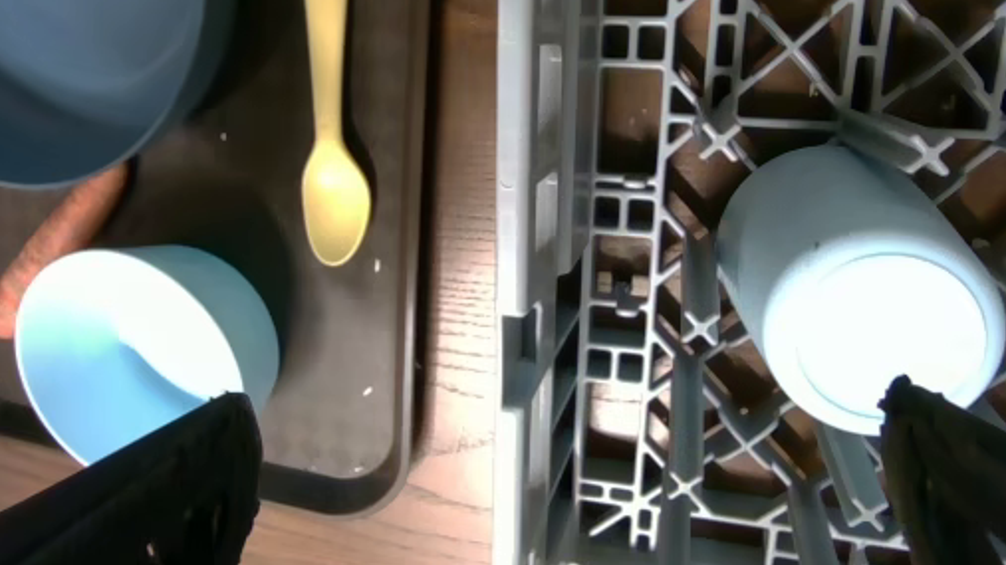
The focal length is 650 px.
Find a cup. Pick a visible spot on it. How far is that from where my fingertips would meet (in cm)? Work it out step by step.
Where the fingertips would meet: pixel (555, 445), depth ≈ 9.5 cm
Cup: pixel (147, 334), depth ≈ 33.6 cm
Ahead = object depth - fingertip depth = 33.6 - 9.5 = 24.1 cm
Right of the fingertips ≈ -21.5 cm
Down from the fingertips ≈ 3.1 cm
Distance = √(ahead² + right² + down²) = √(24.1² + (-21.5)² + 3.1²) = 32.4 cm
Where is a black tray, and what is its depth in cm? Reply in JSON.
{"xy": [213, 195], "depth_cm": 31.0}
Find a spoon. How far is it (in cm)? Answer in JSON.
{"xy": [336, 189], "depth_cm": 28.8}
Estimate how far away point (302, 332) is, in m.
0.318
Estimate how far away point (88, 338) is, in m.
0.321
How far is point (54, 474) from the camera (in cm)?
37.9
